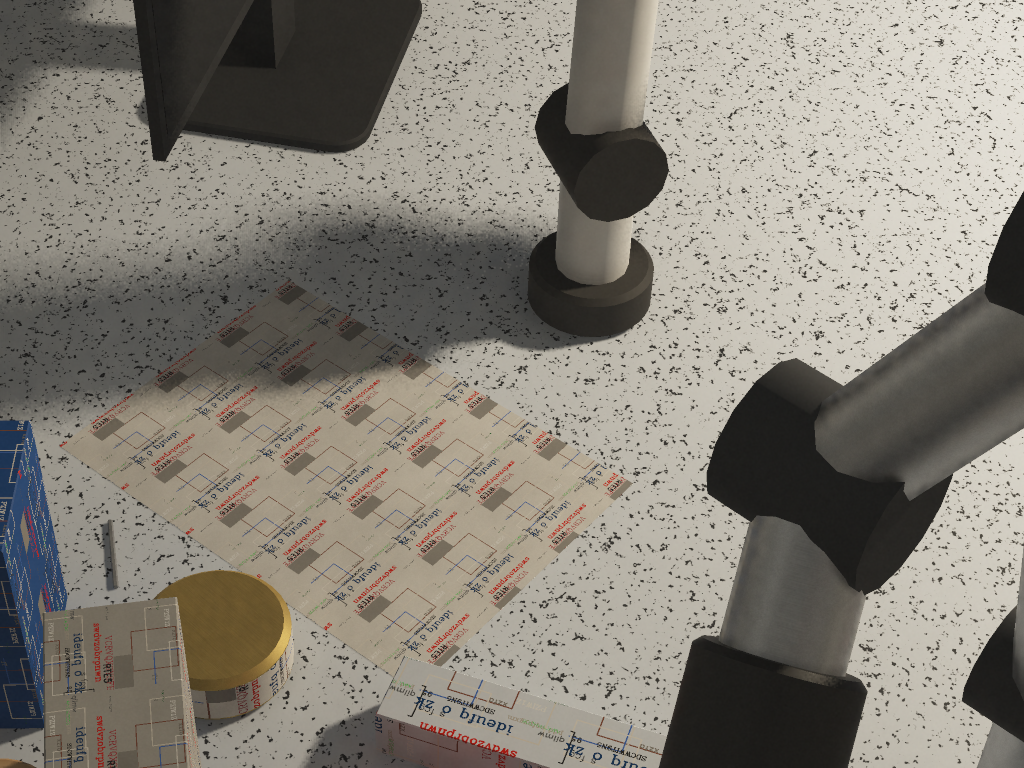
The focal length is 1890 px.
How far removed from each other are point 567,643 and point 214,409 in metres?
0.291

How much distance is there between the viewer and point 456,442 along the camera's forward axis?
120.8cm

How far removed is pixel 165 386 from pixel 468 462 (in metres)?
0.209

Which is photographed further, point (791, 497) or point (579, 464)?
point (579, 464)

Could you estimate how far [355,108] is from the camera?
4.742 ft

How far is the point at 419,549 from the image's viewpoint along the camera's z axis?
44.99 inches

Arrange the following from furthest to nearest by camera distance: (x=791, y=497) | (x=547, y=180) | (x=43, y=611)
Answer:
(x=547, y=180)
(x=43, y=611)
(x=791, y=497)

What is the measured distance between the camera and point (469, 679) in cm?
103.2

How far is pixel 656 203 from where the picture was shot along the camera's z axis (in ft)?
4.560

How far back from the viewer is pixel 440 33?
153.9 centimetres

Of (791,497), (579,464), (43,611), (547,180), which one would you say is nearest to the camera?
(791,497)

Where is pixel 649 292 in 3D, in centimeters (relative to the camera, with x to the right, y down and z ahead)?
(9.4, -6.2, 128.6)

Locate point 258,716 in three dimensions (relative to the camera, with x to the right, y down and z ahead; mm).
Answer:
(-141, 185, 1052)

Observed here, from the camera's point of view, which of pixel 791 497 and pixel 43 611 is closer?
pixel 791 497

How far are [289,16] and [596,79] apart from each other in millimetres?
421

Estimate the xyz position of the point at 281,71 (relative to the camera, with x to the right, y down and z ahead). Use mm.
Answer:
(-180, -245, 1477)

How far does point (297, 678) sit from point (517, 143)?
522 millimetres

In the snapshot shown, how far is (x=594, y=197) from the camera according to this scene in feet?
3.932

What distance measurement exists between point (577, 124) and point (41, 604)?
44.0cm

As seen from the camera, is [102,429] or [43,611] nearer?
[43,611]

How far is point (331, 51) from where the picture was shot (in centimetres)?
149.9

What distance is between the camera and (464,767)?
1018 millimetres

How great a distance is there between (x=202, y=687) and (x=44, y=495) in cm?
13.8
